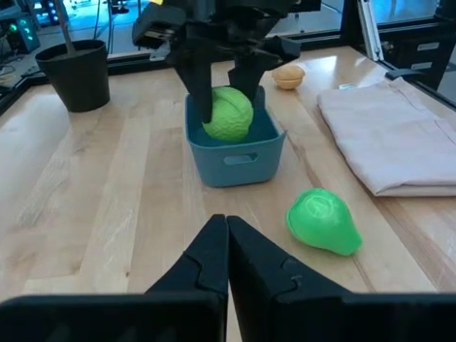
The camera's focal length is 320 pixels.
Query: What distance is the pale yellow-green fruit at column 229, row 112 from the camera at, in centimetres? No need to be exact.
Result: 31 cm.
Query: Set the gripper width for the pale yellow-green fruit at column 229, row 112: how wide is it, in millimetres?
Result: 41 mm.
